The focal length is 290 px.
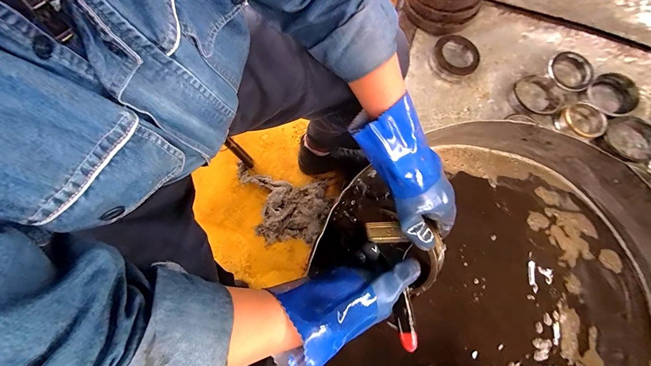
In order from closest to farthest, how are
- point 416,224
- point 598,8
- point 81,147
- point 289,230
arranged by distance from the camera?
point 81,147 → point 416,224 → point 289,230 → point 598,8

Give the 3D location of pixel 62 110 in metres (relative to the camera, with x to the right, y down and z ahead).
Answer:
(-0.154, -0.042, 0.167)

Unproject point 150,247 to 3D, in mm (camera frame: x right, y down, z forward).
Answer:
(-195, 72, 318)

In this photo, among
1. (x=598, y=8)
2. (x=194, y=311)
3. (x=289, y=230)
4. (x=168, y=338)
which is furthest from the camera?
(x=598, y=8)

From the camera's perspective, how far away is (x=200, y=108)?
0.263 meters

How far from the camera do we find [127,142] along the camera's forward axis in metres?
0.200

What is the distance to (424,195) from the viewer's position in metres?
0.352

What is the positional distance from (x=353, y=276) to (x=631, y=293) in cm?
45.0

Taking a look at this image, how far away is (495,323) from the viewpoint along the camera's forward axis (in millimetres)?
425

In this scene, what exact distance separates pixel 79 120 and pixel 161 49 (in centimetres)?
7.4

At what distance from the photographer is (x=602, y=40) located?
86.1cm

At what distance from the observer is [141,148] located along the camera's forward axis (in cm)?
20.5

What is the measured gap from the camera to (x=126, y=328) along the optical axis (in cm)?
20.1

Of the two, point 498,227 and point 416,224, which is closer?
point 416,224

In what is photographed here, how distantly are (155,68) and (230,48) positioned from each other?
0.092m

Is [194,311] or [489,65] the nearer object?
[194,311]

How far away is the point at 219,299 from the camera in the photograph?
0.848ft

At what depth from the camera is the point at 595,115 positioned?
0.817 metres

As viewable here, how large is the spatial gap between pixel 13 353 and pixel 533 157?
0.641m

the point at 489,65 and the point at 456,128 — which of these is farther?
the point at 489,65

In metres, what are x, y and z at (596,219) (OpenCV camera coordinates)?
(0.448, 0.061, 0.471)

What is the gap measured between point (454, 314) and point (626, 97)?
89.7cm

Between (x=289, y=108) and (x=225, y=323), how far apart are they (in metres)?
0.305
